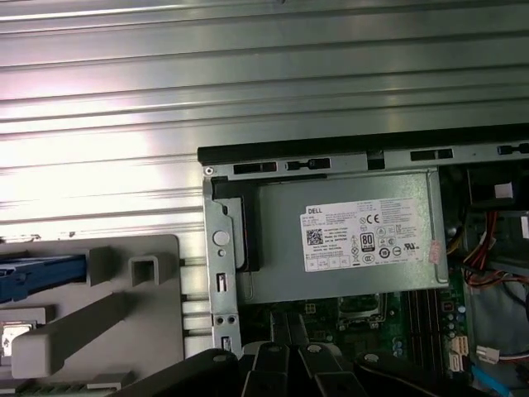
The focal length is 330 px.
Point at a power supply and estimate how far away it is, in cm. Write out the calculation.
Pixel: (347, 240)
Edge pixels: (258, 242), (441, 227)
Size in the image = √((441 - 258)² + (242 - 227)²) = 184 px
Physical size ≈ 12.0 cm
Depth = focal length · physical size / size in the image = 330 · 12.0 / 184 = 21.5 cm
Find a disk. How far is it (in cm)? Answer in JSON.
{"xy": [41, 275], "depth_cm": 26.4}
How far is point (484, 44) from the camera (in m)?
0.381
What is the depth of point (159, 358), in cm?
35.9
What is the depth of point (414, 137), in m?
0.203
